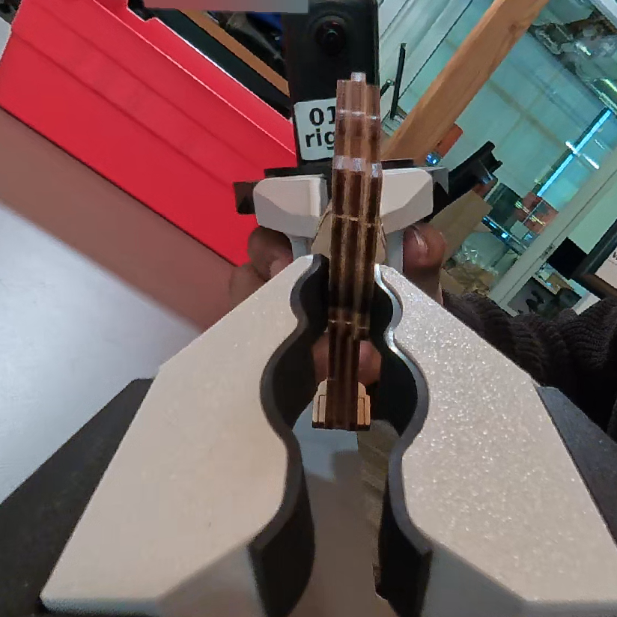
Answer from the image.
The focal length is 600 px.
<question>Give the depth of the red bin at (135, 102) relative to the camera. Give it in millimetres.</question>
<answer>444</answer>
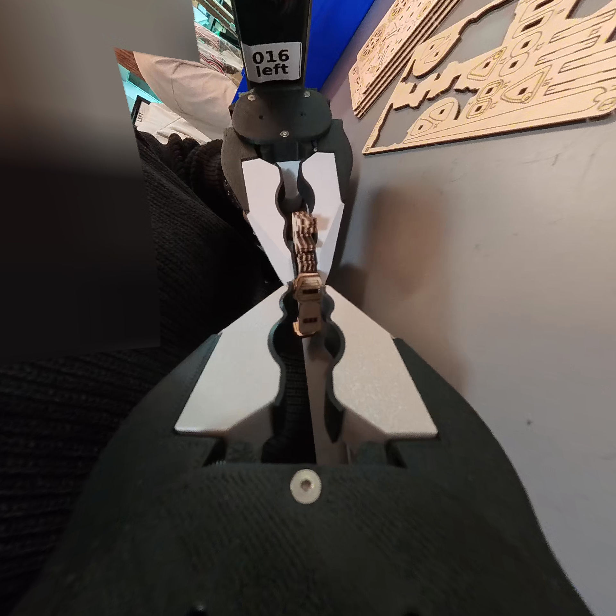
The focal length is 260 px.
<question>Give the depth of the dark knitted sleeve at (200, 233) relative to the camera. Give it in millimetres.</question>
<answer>240</answer>
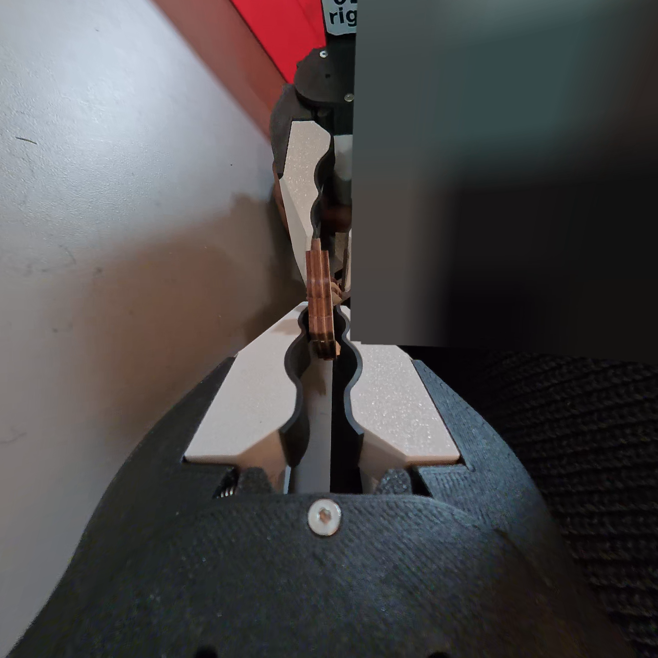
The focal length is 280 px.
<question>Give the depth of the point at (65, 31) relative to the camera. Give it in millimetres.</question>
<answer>120</answer>
